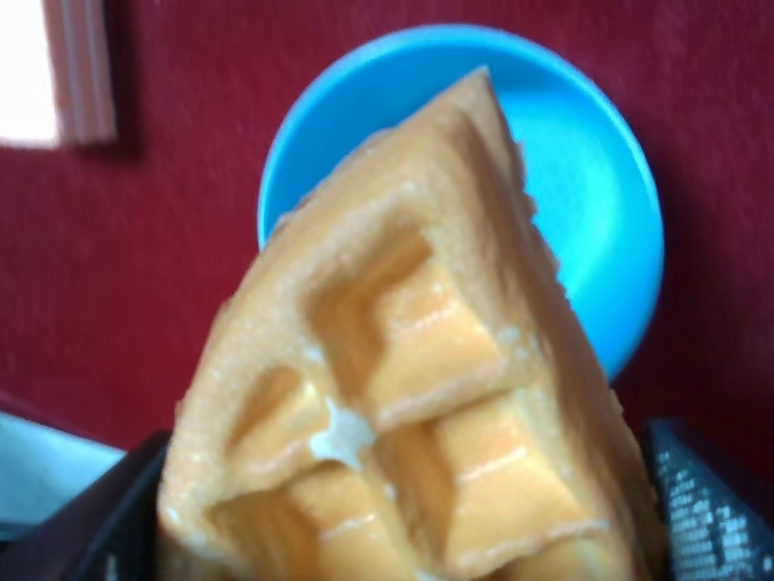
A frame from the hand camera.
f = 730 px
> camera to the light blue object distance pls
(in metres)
about 0.237 meters
